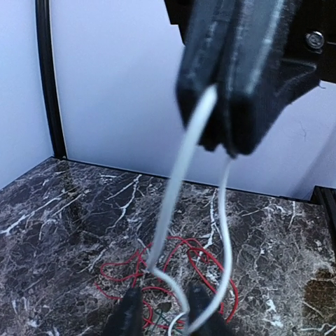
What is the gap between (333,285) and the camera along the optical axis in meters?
0.260

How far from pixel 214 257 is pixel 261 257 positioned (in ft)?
0.238

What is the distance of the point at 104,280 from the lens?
294mm

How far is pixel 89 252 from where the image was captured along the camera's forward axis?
339 mm

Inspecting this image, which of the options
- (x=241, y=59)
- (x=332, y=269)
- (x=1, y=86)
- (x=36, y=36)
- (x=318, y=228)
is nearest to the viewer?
(x=241, y=59)

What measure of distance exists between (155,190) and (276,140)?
0.282 metres

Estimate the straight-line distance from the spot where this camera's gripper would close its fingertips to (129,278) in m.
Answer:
0.233

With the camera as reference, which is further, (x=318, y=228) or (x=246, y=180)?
(x=246, y=180)

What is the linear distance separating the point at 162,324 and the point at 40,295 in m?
0.167

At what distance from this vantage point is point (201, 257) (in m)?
0.333

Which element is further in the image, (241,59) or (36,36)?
(36,36)

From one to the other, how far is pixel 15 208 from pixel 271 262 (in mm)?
485

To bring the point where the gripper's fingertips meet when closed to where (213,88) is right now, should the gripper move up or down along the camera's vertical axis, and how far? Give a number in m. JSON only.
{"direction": "up", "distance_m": 0.067}

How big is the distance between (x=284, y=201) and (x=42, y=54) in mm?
708

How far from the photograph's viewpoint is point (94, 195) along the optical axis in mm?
475

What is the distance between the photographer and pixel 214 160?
0.550m

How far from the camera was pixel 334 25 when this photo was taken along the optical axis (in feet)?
0.224

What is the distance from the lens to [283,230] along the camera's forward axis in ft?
1.230

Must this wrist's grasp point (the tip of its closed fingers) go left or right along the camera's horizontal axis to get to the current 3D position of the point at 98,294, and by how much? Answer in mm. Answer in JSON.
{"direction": "left", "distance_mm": 88}

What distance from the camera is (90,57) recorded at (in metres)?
0.546

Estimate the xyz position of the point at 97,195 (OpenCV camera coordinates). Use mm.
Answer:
(-144, 57, 475)

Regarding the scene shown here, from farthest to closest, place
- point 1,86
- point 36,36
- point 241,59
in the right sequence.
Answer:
1. point 36,36
2. point 1,86
3. point 241,59

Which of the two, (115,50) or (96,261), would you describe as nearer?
(96,261)

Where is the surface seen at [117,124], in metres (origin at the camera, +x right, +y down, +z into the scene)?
(-0.129, -0.111, 0.605)

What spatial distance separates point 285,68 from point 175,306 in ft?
0.923

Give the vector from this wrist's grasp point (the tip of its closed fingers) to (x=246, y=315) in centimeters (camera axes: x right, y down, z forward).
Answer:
(9.8, 12.4, 15.2)

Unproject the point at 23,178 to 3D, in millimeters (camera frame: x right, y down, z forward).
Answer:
(-366, 26, 533)
